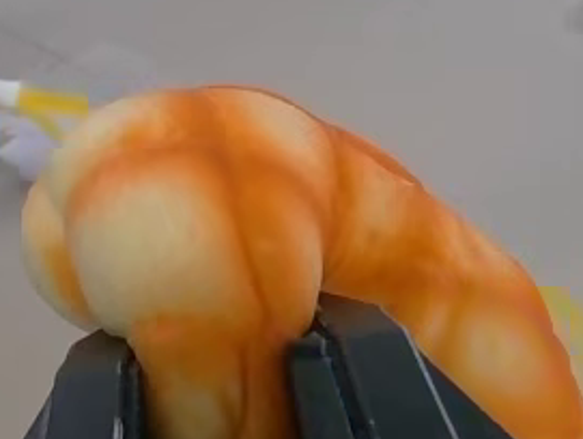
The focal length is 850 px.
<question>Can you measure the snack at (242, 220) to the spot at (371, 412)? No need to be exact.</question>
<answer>roughly 2 cm</answer>
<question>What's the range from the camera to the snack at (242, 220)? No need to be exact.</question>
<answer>roughly 8 cm</answer>
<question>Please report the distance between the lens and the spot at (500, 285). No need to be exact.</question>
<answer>roughly 12 cm</answer>
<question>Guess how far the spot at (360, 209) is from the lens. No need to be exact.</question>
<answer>roughly 10 cm</answer>
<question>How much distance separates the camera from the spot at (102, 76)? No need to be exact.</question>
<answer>roughly 33 cm</answer>
